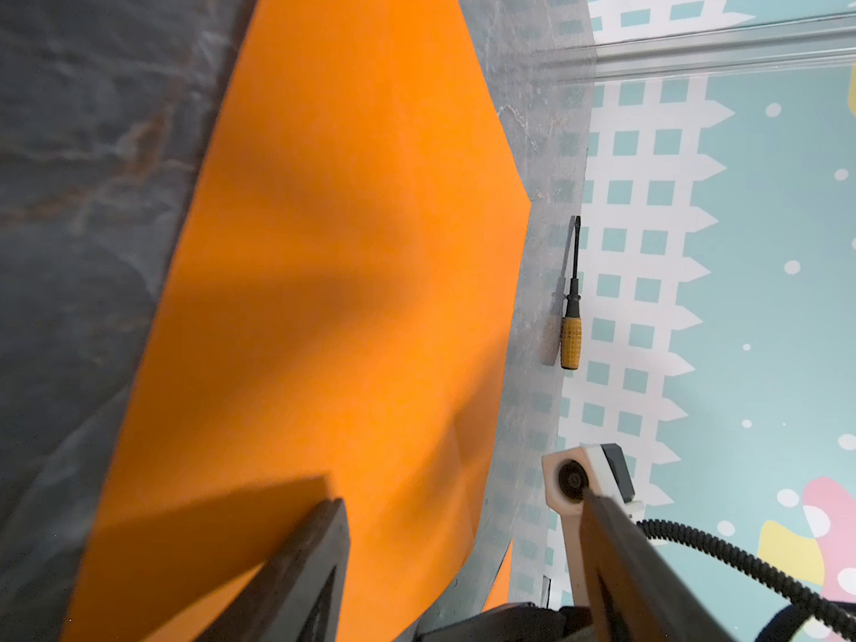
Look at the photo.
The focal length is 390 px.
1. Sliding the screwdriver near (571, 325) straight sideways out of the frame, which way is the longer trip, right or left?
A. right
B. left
B. left
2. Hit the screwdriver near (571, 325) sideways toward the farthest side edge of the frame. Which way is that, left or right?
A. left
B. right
A. left
